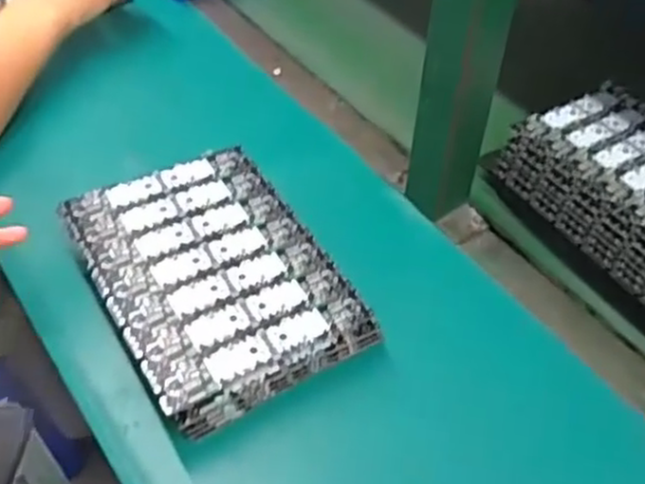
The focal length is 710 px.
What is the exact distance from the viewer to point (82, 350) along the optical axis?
506 mm

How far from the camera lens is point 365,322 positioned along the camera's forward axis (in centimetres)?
48.9

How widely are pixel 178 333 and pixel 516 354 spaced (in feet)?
0.78

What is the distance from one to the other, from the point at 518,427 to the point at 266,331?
0.19 metres

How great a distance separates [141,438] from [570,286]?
355 mm

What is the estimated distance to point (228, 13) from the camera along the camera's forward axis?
84.5 centimetres

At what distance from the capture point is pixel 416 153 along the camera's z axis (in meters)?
0.57

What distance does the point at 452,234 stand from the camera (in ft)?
1.96

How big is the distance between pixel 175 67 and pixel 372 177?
249mm

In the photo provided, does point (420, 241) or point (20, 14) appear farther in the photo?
point (20, 14)

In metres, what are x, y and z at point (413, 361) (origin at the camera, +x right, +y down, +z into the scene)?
(0.066, 0.087, 0.516)

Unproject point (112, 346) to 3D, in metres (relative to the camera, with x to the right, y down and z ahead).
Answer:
(-0.148, 0.074, 0.511)

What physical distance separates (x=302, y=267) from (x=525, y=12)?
105.3 centimetres

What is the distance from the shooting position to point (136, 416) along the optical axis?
1.567 ft

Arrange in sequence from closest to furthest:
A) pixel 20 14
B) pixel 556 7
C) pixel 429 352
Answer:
pixel 429 352, pixel 20 14, pixel 556 7

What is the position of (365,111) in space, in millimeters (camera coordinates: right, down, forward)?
(44, -132, 718)

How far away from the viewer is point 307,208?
1.951 ft

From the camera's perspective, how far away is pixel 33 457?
756 mm

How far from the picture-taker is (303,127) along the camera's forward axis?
68.0cm

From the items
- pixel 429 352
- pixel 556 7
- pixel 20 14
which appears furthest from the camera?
pixel 556 7

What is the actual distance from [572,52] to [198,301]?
1158 millimetres

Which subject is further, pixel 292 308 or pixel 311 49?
pixel 311 49

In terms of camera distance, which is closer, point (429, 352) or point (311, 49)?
point (429, 352)
